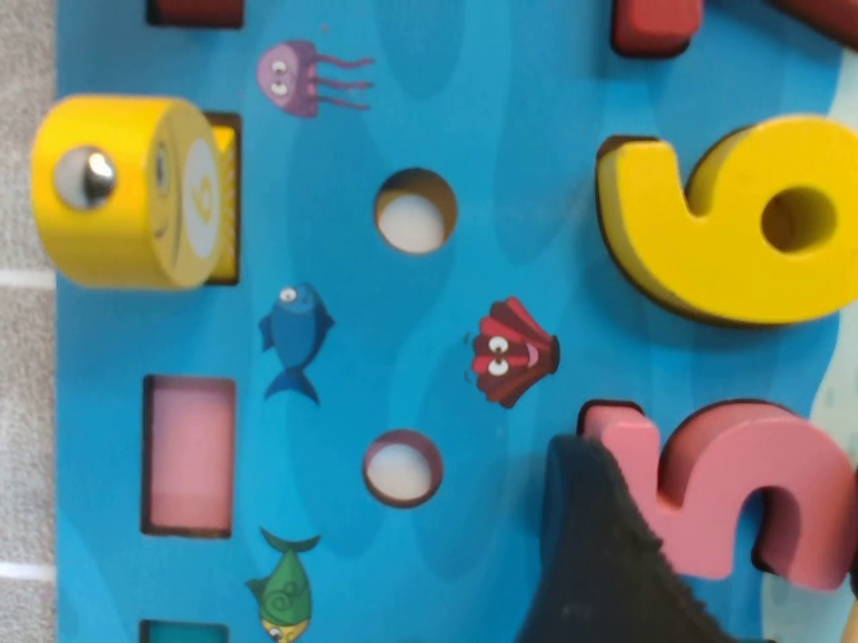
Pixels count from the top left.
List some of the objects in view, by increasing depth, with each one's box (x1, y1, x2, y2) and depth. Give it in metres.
- yellow wooden fish block: [32, 95, 236, 289], 0.085 m
- red wooden block: [583, 402, 858, 591], 0.113 m
- yellow wooden fish block: [598, 115, 858, 324], 0.118 m
- blue wooden puzzle board: [58, 0, 858, 643], 0.118 m

